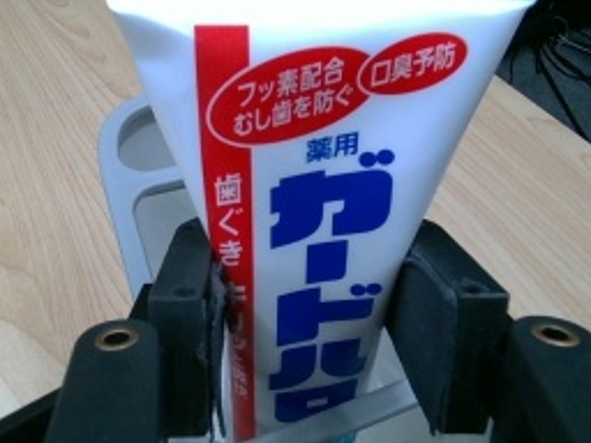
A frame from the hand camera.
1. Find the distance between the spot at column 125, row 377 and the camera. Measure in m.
0.059 metres
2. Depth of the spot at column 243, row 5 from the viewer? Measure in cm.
5.8 centimetres
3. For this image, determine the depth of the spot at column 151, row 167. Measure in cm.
14.8 centimetres
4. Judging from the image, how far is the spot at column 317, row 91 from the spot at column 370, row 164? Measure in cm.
1.4 centimetres
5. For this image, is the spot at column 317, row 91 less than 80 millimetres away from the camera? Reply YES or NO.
YES
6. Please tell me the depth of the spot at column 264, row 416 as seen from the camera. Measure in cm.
9.4 centimetres
